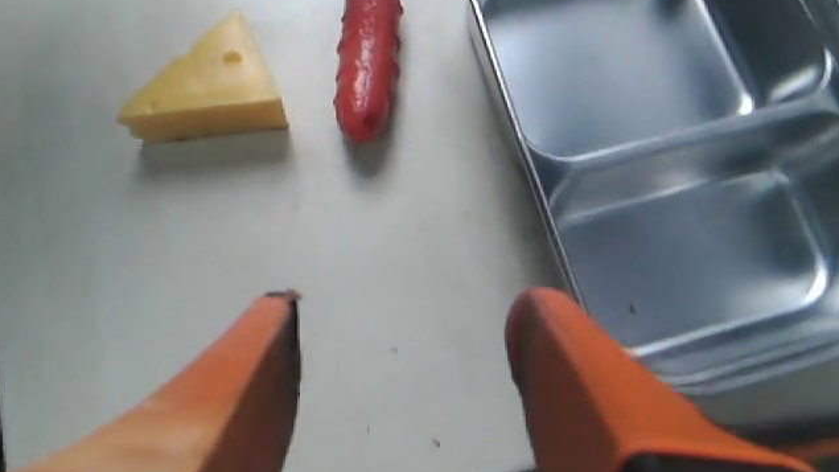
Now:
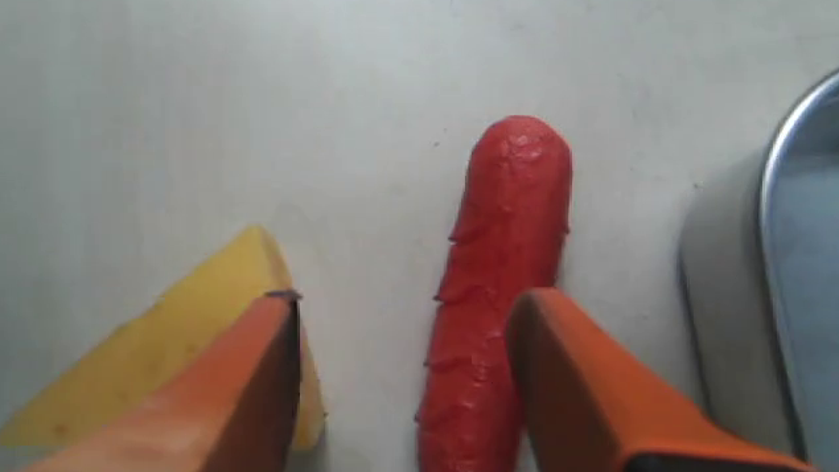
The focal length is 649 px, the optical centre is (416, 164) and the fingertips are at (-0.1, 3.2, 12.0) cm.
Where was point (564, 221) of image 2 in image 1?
[398, 2]
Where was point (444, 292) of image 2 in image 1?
[341, 46]
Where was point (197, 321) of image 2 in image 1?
[218, 62]
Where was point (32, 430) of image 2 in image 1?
[136, 105]
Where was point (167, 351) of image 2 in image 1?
[205, 74]
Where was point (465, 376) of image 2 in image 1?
[354, 70]
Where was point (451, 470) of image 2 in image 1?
[350, 107]
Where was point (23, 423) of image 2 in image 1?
[132, 106]
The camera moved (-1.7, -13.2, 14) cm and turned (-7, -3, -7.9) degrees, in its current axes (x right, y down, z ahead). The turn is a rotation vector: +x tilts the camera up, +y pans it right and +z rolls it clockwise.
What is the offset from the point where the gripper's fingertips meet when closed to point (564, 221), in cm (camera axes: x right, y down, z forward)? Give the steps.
Match in image 1: (398, 2)
Lens distortion: small
With the camera's turn undone = (398, 2) rotated by (7, 3, 7.9) degrees = (461, -84)
Shift in y = -84 - 221 = -305 px
Pixels from centre = -84 - 164 = -248 px
Depth = (focal length × move down - pixels from centre × move ahead) / shift = (649 × (-13.2) - (-248) × 14) / (-305) = (-8566.8 - (-3472)) / (-305) = -5094.8 / (-305) = 16.7 cm
Right of the camera = (x - centre x) × depth / focal length = (564 - 416) × 16.7 / 649 = 3.8 cm
Down from the camera = (y - centre y) × depth / focal length = (221 - 164) × 16.7 / 649 = 1.5 cm
From the fingertips = (right, down, depth) - fingertips = (3.8, 1.5, 16.7) - (-0.1, 3.2, 12.0) = (3.9, -1.7, 4.7) cm
Would closing now pinch that exact spot? no
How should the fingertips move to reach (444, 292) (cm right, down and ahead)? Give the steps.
Match in image 1: (341, 46)
Lens distortion: small
With the camera's turn undone = (341, 46) rotated by (7, 3, 7.9) degrees = (396, -45)
Shift in y = -45 - 292 = -337 px
Pixels from centre = -45 - 164 = -209 px
Depth = (focal length × move down - pixels from centre × move ahead) / shift = (649 × (-13.2) - (-209) × 14) / (-337) = (-8566.8 - (-2926)) / (-337) = -5640.8 / (-337) = 16.7 cm
Right of the camera = (x - centre x) × depth / focal length = (444 - 416) × 16.7 / 649 = 0.7 cm
Down from the camera = (y - centre y) × depth / focal length = (292 - 164) × 16.7 / 649 = 3.3 cm
From the fingertips = (right, down, depth) - fingertips = (0.7, 3.3, 16.7) - (-0.1, 3.2, 12.0) = (0.8, 0.1, 4.7) cm
Would closing now pinch that exact spot? no
